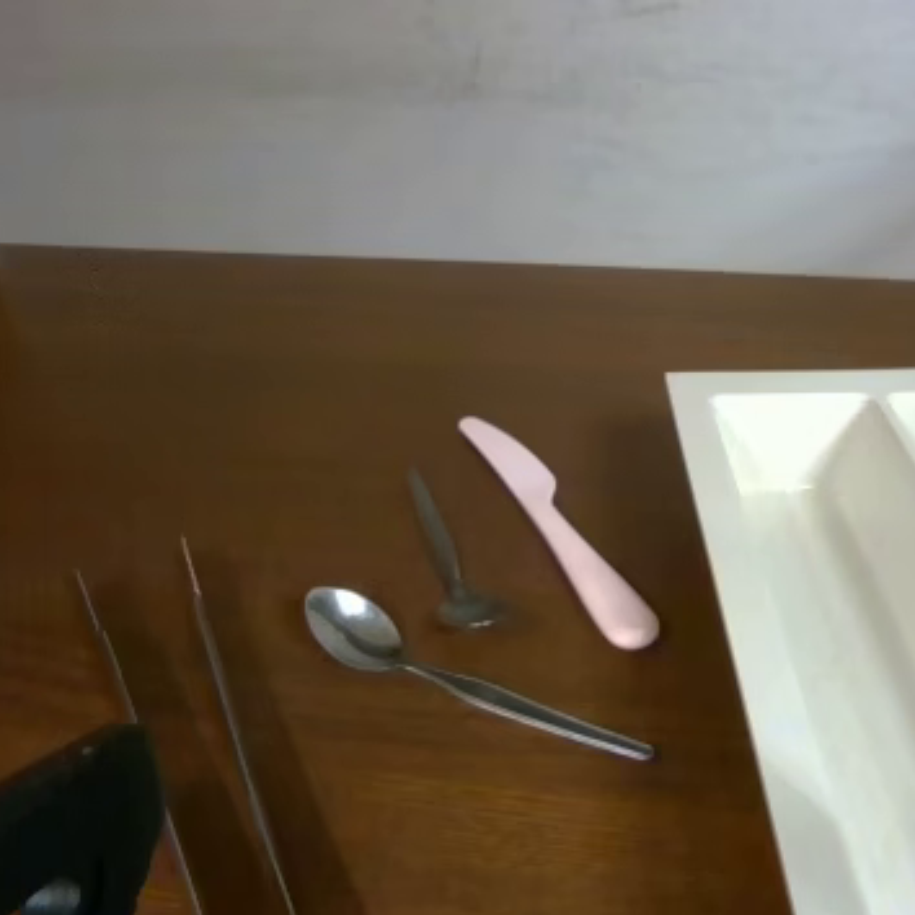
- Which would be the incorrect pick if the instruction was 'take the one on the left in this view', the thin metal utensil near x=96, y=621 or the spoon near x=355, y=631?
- the spoon
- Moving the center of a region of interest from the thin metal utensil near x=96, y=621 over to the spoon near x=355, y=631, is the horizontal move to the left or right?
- right
